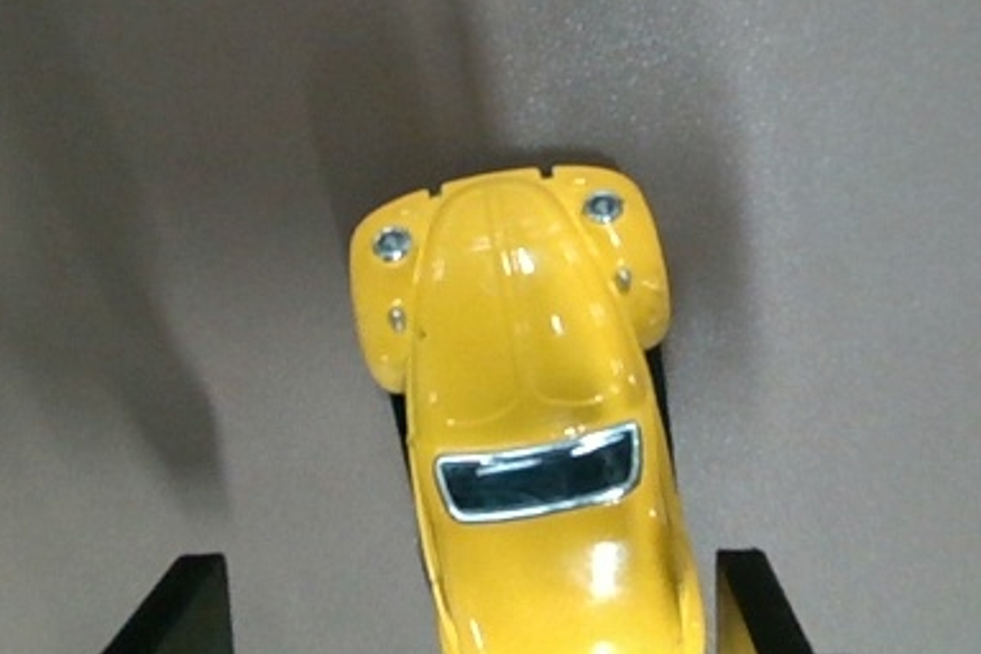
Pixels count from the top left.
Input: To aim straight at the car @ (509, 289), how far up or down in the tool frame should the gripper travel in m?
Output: 0.051 up
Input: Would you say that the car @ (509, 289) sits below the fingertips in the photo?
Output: no
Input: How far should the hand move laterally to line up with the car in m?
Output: 0.006 to the right
